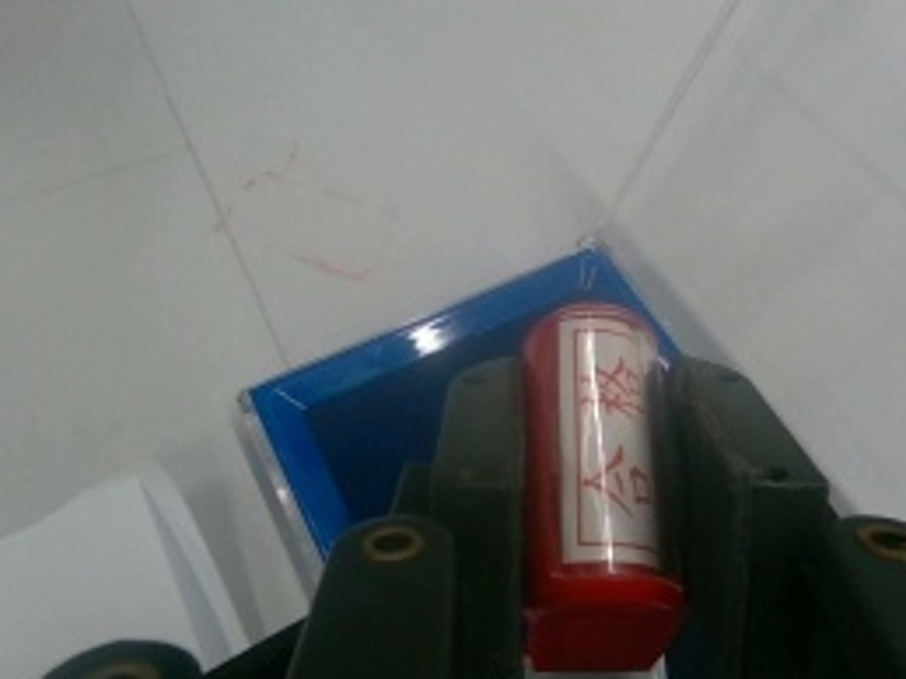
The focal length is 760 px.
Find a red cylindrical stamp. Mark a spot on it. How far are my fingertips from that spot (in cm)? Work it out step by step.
Where the fingertips would meet: at (586, 439), depth ≈ 11.2 cm
Red cylindrical stamp: at (603, 593), depth ≈ 8.2 cm
Ahead = object depth − fingertip depth = 8.2 − 11.2 = -3.0 cm
Right of the fingertips ≈ -0.1 cm
Down from the fingertips ≈ 1.4 cm
Distance = √(ahead² + right² + down²) = √((-3.0)² + (-0.1)² + 1.4²) = 3.3 cm
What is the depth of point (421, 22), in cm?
24.1
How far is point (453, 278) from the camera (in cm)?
18.9
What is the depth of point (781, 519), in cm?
7.4
